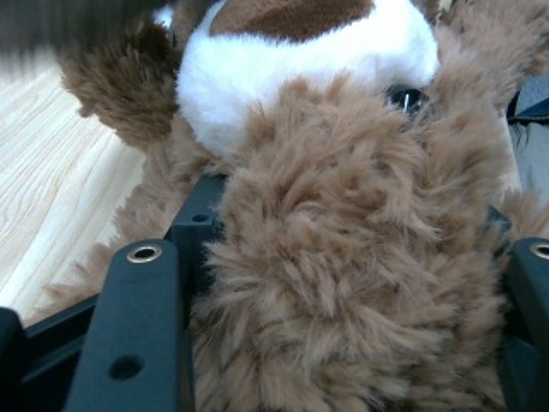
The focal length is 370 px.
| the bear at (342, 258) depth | 2.8 inches |
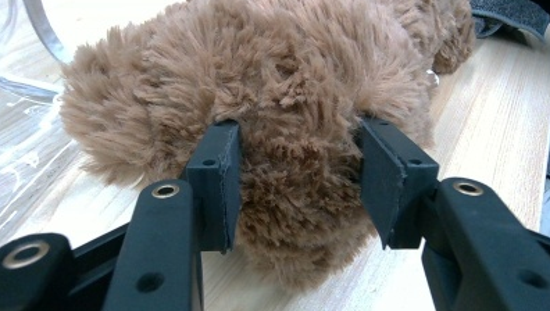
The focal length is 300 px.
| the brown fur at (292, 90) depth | 3.9 inches |
